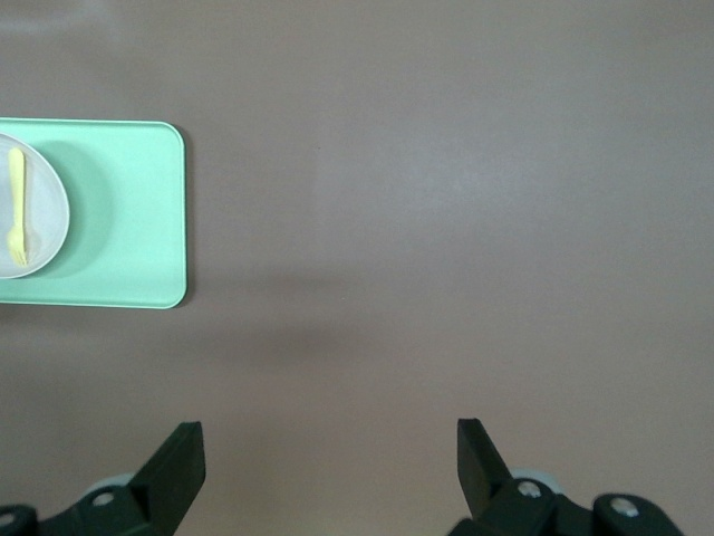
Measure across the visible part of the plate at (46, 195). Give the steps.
Real size: about 17.5 cm
Opposite edges: (34, 150), (34, 271)
Size in pixels = 271 - 150 = 121 px
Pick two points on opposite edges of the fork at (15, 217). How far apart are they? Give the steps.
Real size: about 16.7 cm
Opposite edges: (15, 147), (16, 264)
Size in pixels = sqrt((16 - 15)^2 + (264 - 147)^2) = 117 px
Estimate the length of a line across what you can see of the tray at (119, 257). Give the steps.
Real size: about 26.8 cm
Opposite edges: (93, 121), (93, 305)
Size in pixels = 305 - 121 = 184 px
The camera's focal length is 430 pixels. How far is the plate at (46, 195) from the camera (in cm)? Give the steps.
Depth = focal length * real size / size in pixels = 430 * 17.5 / 121 = 62.2 cm
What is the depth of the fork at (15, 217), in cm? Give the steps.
Depth = focal length * real size / size in pixels = 430 * 16.7 / 117 = 61.4 cm
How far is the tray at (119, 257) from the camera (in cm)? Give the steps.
Depth = focal length * real size / size in pixels = 430 * 26.8 / 184 = 62.6 cm
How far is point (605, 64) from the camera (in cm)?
57.6
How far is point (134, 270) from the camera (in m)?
0.63
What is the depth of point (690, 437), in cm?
63.4
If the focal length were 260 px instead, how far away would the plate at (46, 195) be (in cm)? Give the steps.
Depth = focal length * real size / size in pixels = 260 * 17.5 / 121 = 37.6 cm
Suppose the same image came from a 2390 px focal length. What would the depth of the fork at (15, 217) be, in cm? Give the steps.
Depth = focal length * real size / size in pixels = 2390 * 16.7 / 117 = 341.1 cm
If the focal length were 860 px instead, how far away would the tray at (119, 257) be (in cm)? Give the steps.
Depth = focal length * real size / size in pixels = 860 * 26.8 / 184 = 125.3 cm
